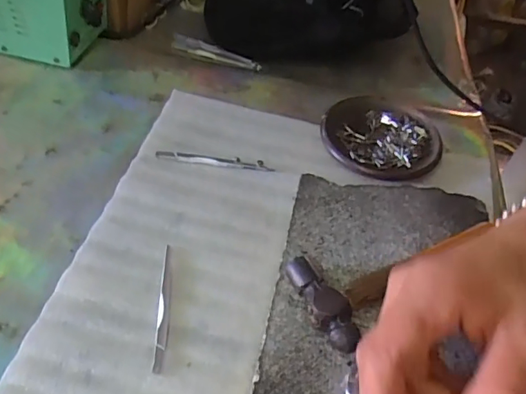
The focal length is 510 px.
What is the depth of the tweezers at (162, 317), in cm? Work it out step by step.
Edges: (170, 245), (158, 373)
Physical span across the line of sight ≈ 9.4 cm
Apparent span = sqrt((170 - 158)^2 + (373 - 245)^2) = 129 px
Distance = focal length * physical span / apparent span = 510 * 9.4 / 129 = 37.2 cm
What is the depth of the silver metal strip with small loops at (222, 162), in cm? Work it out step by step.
Edges: (155, 156), (274, 169)
Physical span across the line of sight ≈ 10.9 cm
Apparent span = sqrt((274 - 155)^2 + (169 - 156)^2) = 120 px
Distance = focal length * physical span / apparent span = 510 * 10.9 / 120 = 46.3 cm
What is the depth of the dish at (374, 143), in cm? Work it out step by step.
Edges: (321, 118), (440, 159)
Physical span across the line of sight ≈ 12.2 cm
Apparent span = sqrt((440 - 321)^2 + (159 - 118)^2) = 126 px
Distance = focal length * physical span / apparent span = 510 * 12.2 / 126 = 49.4 cm
